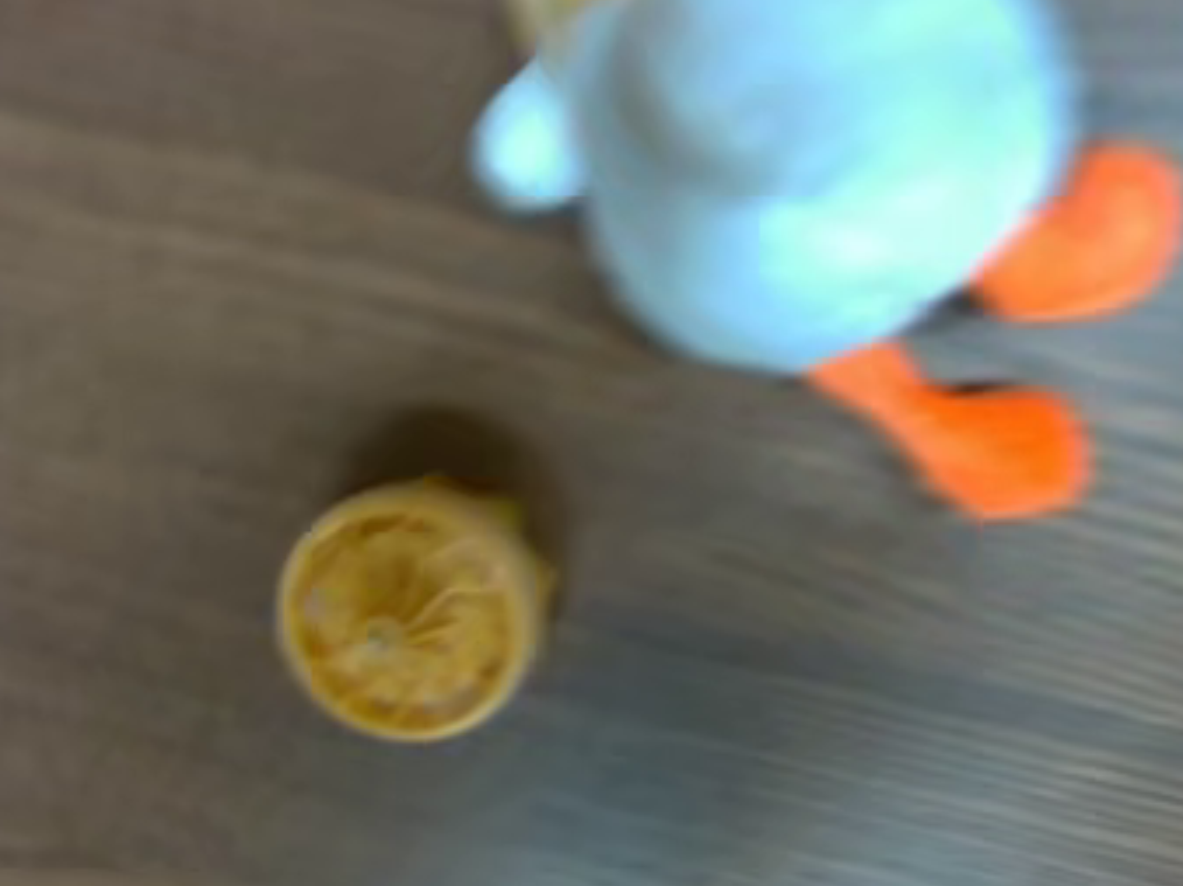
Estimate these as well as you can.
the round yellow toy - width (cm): 5.1
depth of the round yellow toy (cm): 22.4
